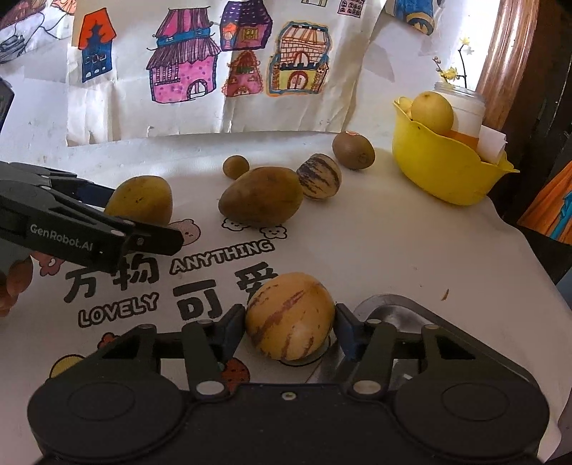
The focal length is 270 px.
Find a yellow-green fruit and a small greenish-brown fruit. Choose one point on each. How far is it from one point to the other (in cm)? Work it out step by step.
Yellow-green fruit: pixel (143, 199), depth ≈ 16.9 cm
Small greenish-brown fruit: pixel (265, 196), depth ≈ 20.7 cm
Gap across the image ≈ 8.5 cm
Depth gap = 20.7 - 16.9 = 3.8 cm
Straight-line distance = √(gap across the image² + depth gap²) = √(8.5² + 3.8²) = 9.3 cm
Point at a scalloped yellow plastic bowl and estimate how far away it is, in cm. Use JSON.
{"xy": [442, 165], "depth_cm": 28.5}
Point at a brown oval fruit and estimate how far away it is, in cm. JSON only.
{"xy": [354, 152], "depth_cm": 32.8}
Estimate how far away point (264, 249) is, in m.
0.222
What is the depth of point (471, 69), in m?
0.305
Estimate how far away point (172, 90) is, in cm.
23.6
